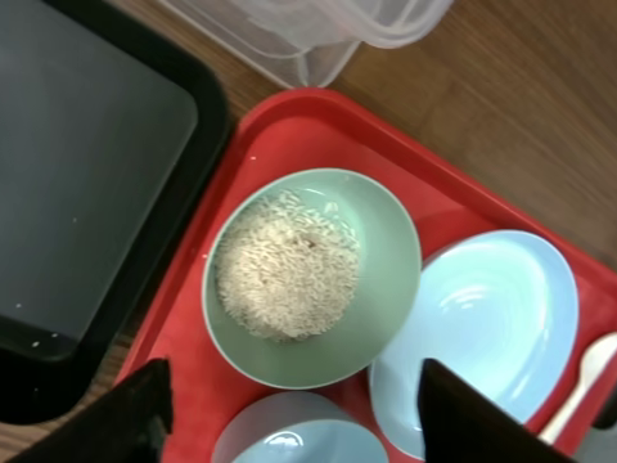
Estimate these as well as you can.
Which side, left or right, should the arm veer to deliberately nudge the light blue bowl at pixel column 492, row 319? -> right
In a list sorted by increasing x-coordinate, would an object exactly at the image centre come before or after the light blue bowl at pixel column 492, row 319? -> before
